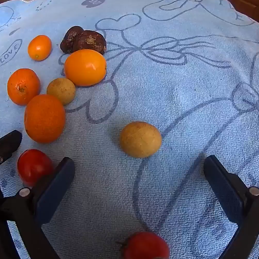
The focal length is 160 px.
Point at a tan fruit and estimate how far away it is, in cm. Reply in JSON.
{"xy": [140, 139], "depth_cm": 10.0}
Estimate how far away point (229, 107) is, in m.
0.14
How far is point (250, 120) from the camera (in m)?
0.12
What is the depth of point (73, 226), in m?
0.08
